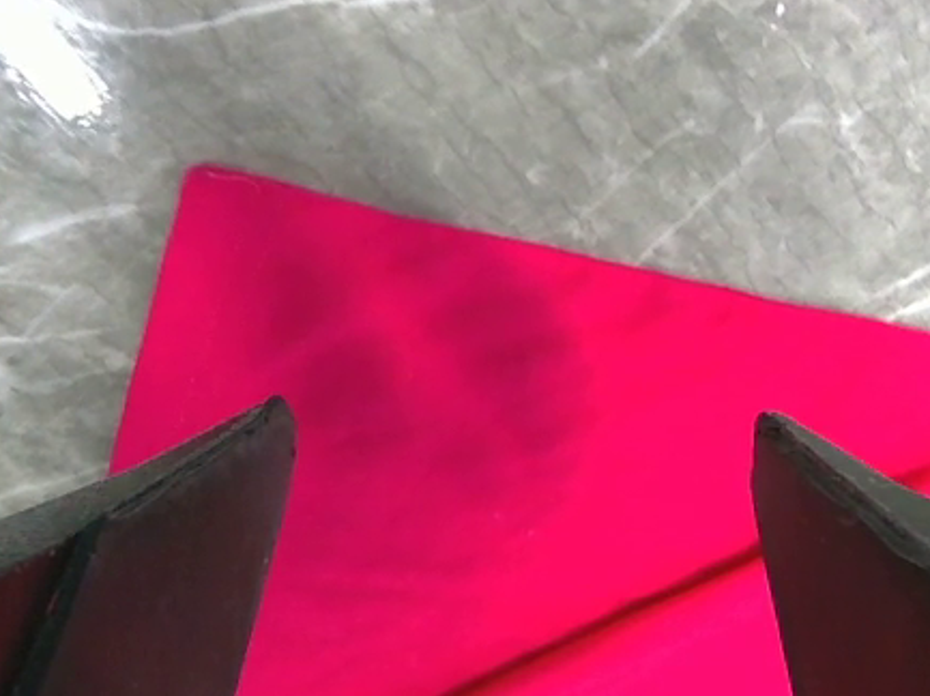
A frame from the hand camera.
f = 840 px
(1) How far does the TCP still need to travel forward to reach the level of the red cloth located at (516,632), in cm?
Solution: 2.0 cm along the approach axis.
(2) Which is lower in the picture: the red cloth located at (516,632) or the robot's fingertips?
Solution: The red cloth located at (516,632) is lower in the picture.
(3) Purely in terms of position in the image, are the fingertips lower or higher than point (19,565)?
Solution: The fingertips are higher in the image.
